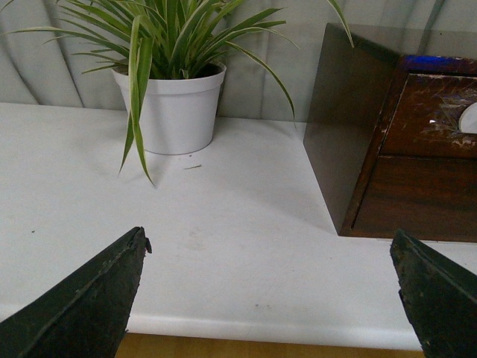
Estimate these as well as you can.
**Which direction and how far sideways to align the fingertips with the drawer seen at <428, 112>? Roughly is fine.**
right: 0.17 m

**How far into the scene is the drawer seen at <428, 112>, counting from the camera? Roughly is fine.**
0.27 m

